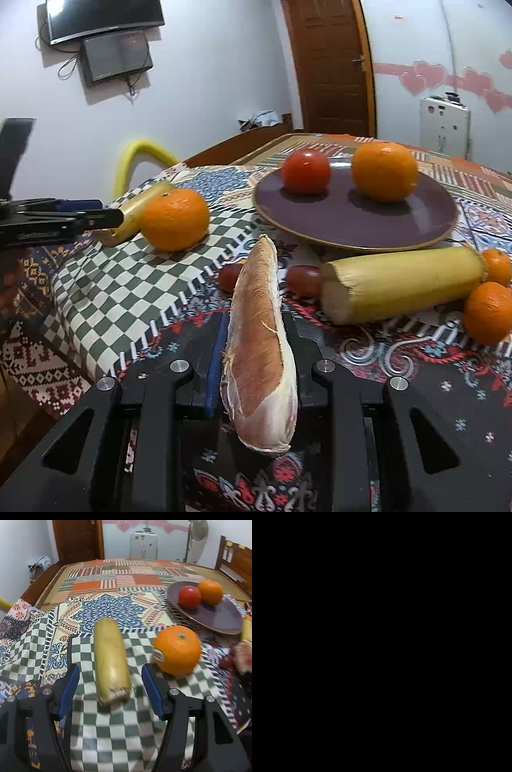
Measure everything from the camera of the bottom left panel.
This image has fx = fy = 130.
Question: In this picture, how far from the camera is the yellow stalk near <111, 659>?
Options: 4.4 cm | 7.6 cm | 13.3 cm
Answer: 13.3 cm

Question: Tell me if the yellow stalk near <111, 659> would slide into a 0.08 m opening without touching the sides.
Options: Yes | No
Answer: Yes

